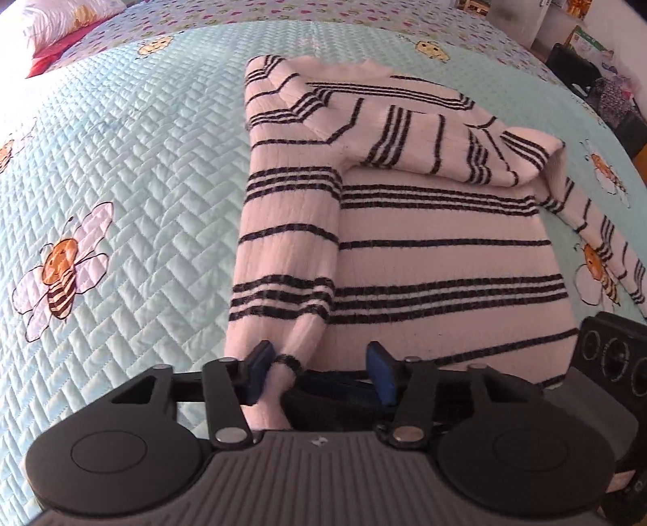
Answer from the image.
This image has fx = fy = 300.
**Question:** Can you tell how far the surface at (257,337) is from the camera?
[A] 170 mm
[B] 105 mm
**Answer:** [A] 170 mm

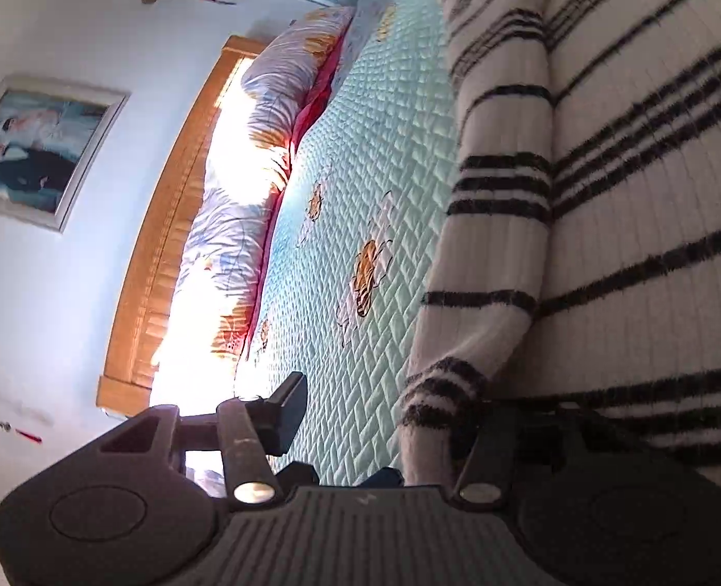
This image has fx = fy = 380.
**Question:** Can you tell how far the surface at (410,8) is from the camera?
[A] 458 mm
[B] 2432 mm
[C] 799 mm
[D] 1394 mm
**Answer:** [A] 458 mm

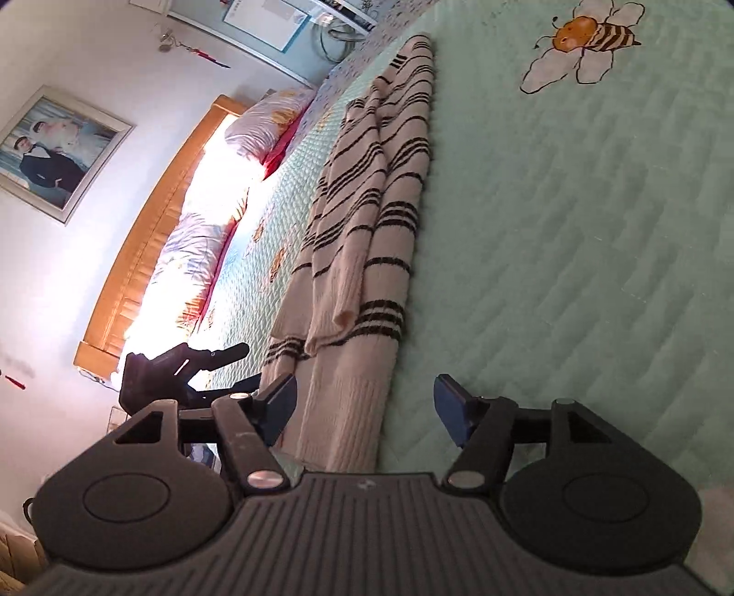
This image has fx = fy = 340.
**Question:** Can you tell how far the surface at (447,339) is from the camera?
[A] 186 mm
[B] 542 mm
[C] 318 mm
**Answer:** [A] 186 mm

